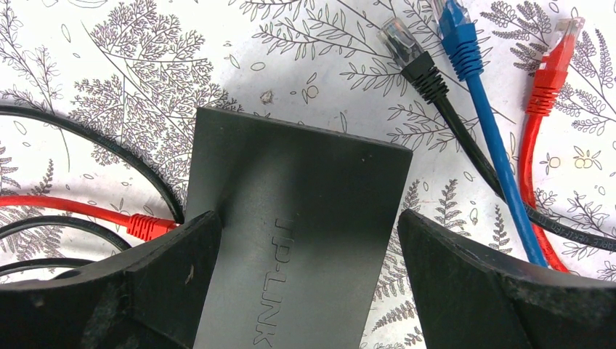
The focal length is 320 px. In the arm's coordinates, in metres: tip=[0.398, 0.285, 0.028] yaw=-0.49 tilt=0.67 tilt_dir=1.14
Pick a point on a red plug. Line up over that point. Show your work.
Red plug: pixel (550, 75)
Going straight down, the gripper lands at: (309, 216)
Gap right in the picture ~ 0.111 m
Gap up in the picture ~ 0.065 m
Picture right, in the arm's axes = (cos(yaw), sin(yaw)) = (cos(-0.49), sin(-0.49)) = (0.882, -0.471)
Picture up, in the arm's axes = (-sin(yaw), cos(yaw)) = (0.471, 0.882)
Move = gap right * picture right + gap up * picture up = 0.111 * (0.882, -0.471) + 0.065 * (0.471, 0.882) = (0.129, 0.005) m
Target = tip + move = (0.398, 0.285) + (0.129, 0.005) = (0.527, 0.290) m
Length of the move = sqrt(0.129**2 + 0.005**2) = 0.129 m
Lined up already (within 0.02 m)? 0.129 >= 0.02, so no
